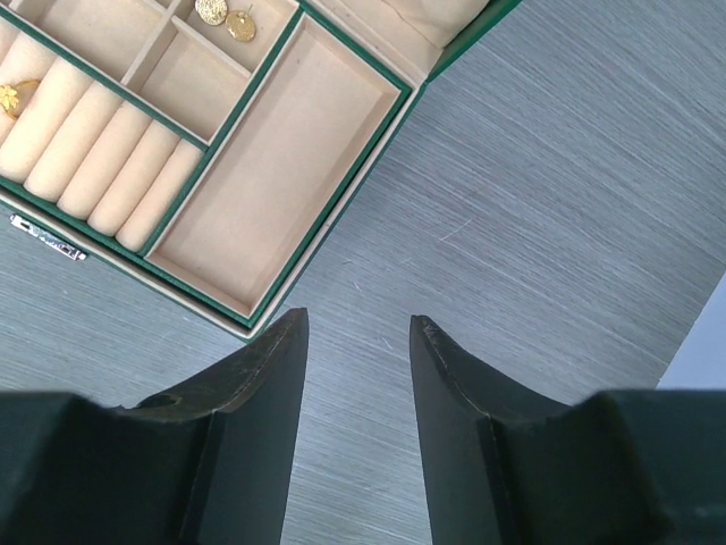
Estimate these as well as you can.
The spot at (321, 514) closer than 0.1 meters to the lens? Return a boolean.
false
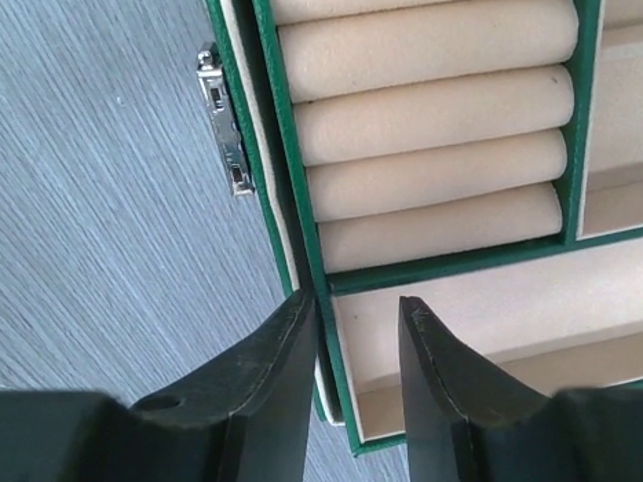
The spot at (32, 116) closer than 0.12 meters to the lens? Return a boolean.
false
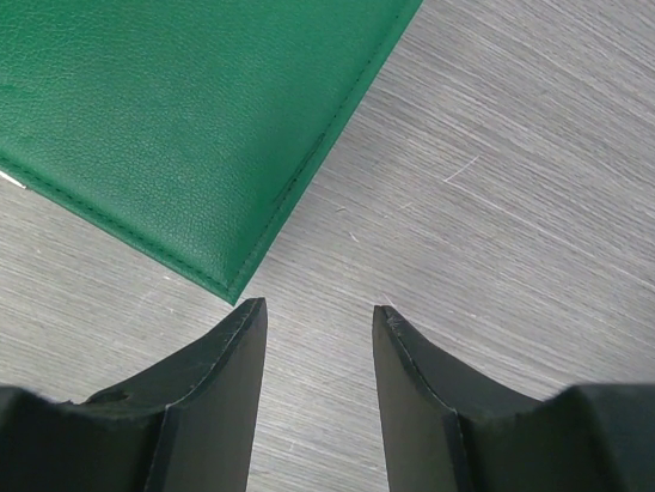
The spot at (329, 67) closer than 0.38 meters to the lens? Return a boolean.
true
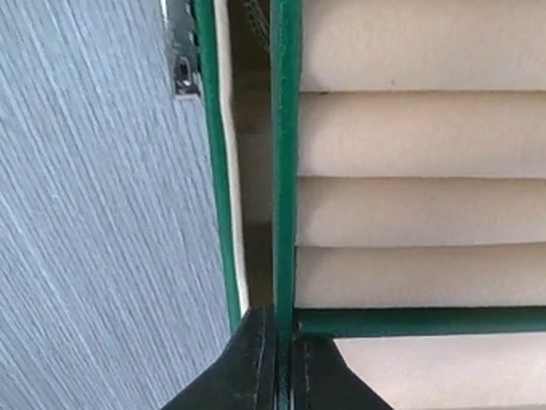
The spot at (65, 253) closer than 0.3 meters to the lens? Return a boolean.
true
